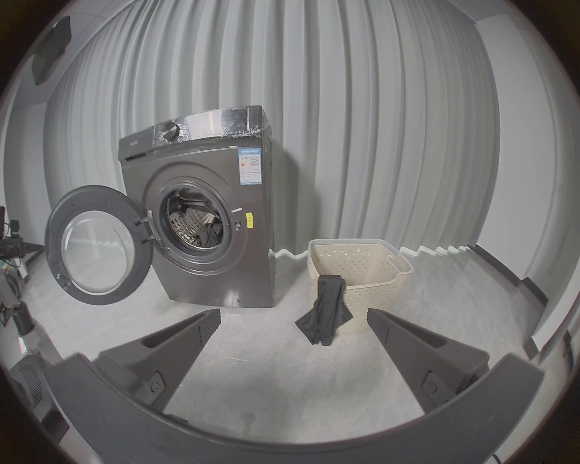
distance from camera to point (374, 360) - 19.1 inches
depth order point (299, 107) vs point (388, 168) - farther - point (388, 168)
point (256, 282) camera range - 25.8 inches
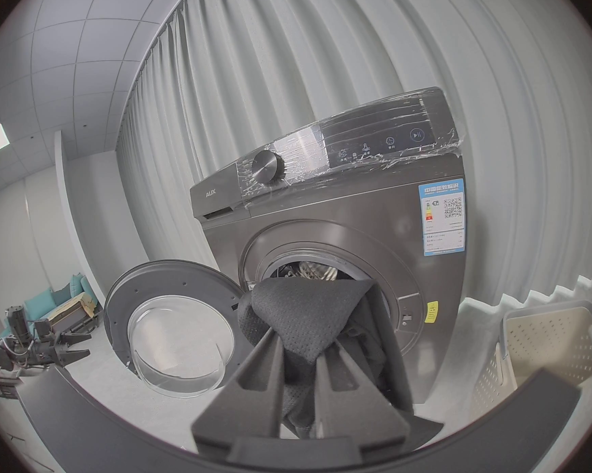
distance from camera to point (291, 245) - 14.3 inches
depth order point (355, 142) vs point (198, 301) - farther - point (198, 301)
point (413, 155) camera range - 7.5 inches
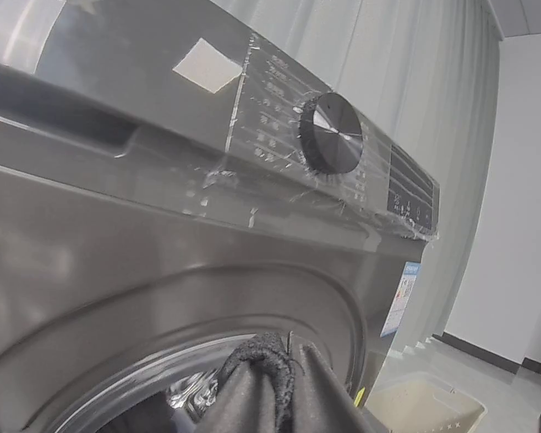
distance from camera to point (376, 55) - 38.2 inches
depth order point (37, 229) vs point (134, 288) - farther - point (134, 288)
point (89, 343) camera range - 5.8 inches
